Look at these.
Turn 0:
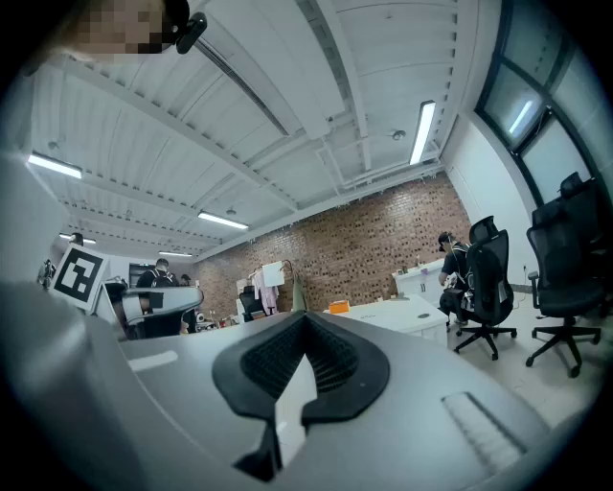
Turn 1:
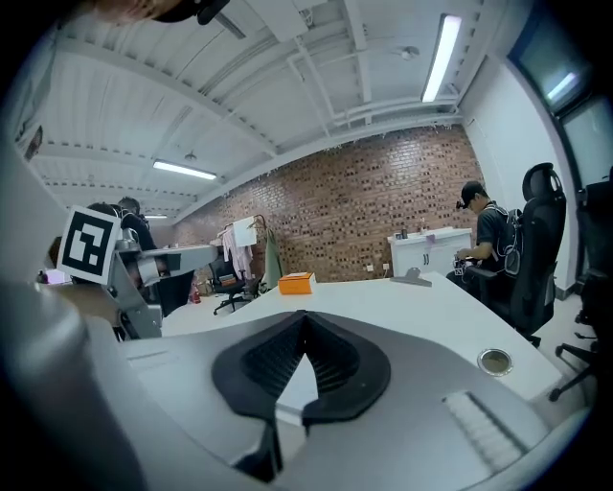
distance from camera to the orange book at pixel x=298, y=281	0.60 metres
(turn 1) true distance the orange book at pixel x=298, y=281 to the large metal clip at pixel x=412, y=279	0.46 metres
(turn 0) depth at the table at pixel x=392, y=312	0.75 metres
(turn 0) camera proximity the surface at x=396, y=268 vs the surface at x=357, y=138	The surface at x=357, y=138
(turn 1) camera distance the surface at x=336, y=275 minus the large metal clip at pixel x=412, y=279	1.82 metres
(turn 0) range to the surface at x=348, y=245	2.81 metres
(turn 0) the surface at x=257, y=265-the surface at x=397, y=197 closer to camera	The surface at x=397, y=197
